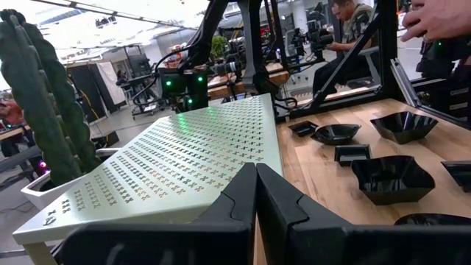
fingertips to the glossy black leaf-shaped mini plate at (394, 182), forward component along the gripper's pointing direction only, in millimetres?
About 285 mm.
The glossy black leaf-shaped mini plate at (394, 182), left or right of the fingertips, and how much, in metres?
Right by 0.280 m.
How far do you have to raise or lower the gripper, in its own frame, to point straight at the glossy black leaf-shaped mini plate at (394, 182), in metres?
Down by 0.177 m.
